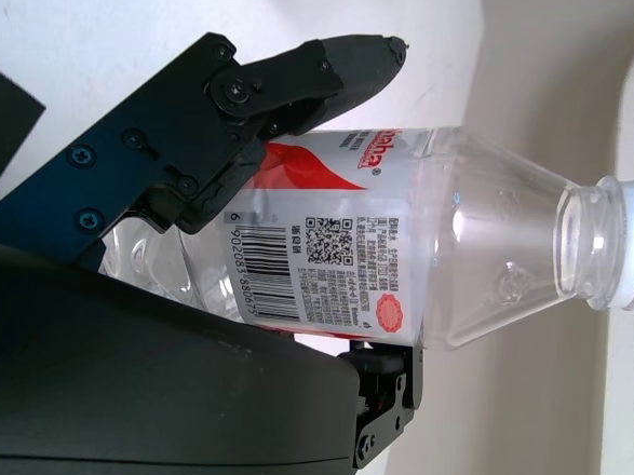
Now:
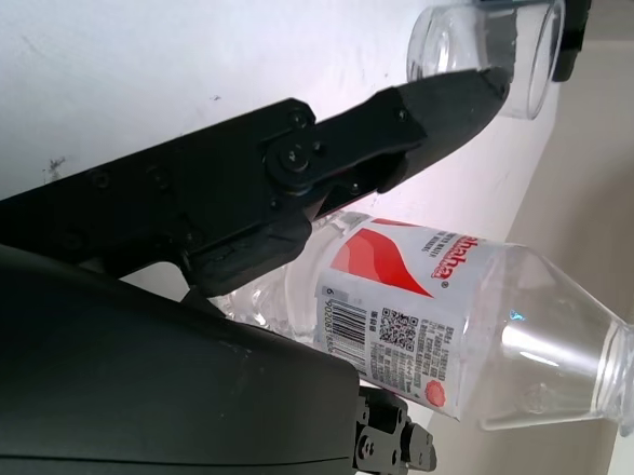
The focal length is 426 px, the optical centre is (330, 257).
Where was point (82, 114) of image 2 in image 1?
out of view
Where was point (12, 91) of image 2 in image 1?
out of view
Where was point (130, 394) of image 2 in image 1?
on the gripper
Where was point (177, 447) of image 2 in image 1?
on the gripper
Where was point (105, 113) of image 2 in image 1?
out of view
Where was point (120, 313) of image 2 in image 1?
on the gripper
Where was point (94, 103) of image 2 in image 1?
out of view
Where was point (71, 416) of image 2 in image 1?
on the gripper
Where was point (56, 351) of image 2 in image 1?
on the gripper
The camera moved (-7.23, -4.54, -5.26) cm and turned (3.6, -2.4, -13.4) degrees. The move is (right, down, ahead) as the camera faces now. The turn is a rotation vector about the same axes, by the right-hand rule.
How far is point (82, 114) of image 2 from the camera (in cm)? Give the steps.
Match in image 1: out of view, so can't triangulate
Depth ≈ 12.9 cm
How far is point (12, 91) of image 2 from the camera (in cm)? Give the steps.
Match in image 1: out of view, so can't triangulate
Depth ≈ 11.3 cm
